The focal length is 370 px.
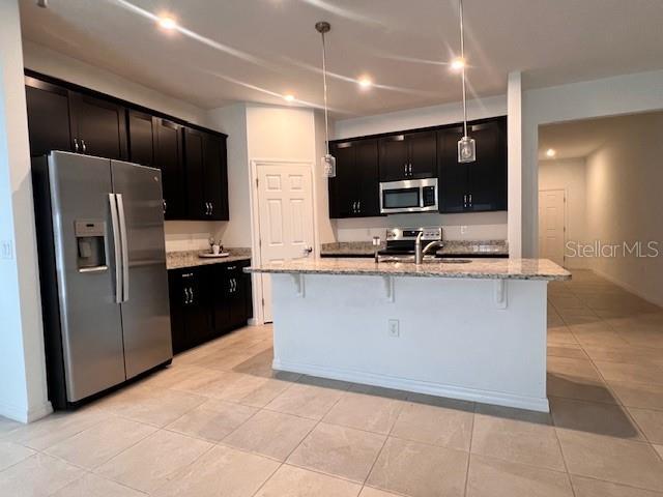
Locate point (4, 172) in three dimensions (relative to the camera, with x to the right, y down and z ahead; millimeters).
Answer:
(-2040, -475, 2311)

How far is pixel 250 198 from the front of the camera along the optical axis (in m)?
4.52

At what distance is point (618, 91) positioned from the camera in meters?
4.01

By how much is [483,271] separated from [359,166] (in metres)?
3.15

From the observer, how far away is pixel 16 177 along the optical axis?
7.64 feet

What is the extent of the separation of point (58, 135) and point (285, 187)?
2.39 m

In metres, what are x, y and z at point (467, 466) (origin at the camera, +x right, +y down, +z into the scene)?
(0.68, 1.08, 1.84)

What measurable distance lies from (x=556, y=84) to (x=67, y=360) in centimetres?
529

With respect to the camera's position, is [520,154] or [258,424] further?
[520,154]

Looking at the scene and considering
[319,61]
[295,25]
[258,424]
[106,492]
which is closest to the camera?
[106,492]

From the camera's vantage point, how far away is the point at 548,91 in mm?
4281

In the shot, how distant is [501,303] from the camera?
239 cm

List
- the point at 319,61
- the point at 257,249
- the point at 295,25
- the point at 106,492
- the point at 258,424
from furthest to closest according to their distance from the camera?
1. the point at 257,249
2. the point at 319,61
3. the point at 295,25
4. the point at 258,424
5. the point at 106,492

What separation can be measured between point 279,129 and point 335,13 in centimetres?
213

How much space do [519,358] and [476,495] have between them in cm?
101

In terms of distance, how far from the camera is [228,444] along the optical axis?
6.88 ft

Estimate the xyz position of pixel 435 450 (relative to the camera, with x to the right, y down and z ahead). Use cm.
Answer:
(56, 108, 198)

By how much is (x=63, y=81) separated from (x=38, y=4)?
527 millimetres

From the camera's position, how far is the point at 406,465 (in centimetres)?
187

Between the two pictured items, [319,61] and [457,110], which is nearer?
[319,61]

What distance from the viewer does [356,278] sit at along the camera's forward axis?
111 inches

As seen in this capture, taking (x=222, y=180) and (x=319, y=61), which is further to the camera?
(x=222, y=180)

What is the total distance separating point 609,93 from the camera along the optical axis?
4043 mm
